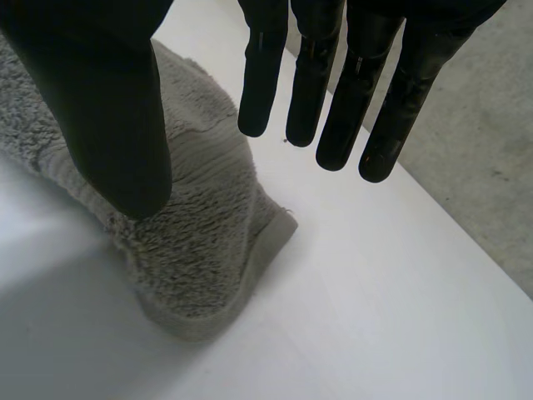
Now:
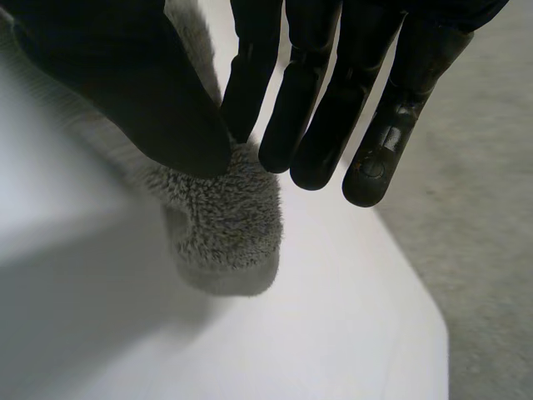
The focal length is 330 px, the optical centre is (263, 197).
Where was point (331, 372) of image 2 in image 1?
[464, 387]
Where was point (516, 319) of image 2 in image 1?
out of view
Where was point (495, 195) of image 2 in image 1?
out of view
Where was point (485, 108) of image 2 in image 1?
out of view
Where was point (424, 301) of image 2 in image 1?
[513, 290]
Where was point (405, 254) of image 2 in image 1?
[479, 243]
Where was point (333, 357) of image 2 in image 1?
[460, 369]
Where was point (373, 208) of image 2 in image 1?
[435, 199]
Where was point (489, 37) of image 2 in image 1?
out of view
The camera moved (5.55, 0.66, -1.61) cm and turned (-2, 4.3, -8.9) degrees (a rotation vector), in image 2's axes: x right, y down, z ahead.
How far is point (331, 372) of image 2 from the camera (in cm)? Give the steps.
Same point in image 1: (464, 387)
Lens distortion: small
Without the rotation = (464, 387) rotated by (2, -4.3, 8.9) degrees = (399, 390)
Shift in x = 399 - 331 = 68 px
Pixels from centre = 399 - 263 = 136 px
Depth = (focal length * move right - pixels from centre * move ahead) / shift = (330 * 5.55 - 136 * (-1.61)) / 68 = (1831.5 - (-218.96)) / 68 = 2050.46 / 68 = 30.2 cm
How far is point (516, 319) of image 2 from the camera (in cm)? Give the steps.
Same point in image 1: out of view, so can't triangulate
Depth by eye ≈ 59.0 cm
